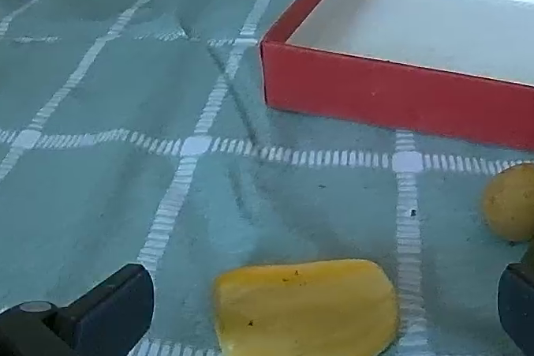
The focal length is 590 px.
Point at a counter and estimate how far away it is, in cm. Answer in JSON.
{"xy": [97, 158], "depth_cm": 24.6}
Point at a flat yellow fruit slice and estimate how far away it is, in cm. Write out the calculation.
Position in the image: (306, 327)
Endpoints: (217, 337), (401, 324)
Span in the image = sqrt((401 - 217)^2 + (337 - 324)^2) = 184 px
Physical span ≈ 5.1 cm
Distance = focal length * physical span / span in the image = 590 * 5.1 / 184 = 16.4 cm
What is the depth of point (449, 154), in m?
0.252
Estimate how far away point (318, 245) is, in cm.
20.5
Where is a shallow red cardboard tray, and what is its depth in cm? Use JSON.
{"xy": [491, 99], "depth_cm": 24.5}
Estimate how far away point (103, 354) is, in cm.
11.0
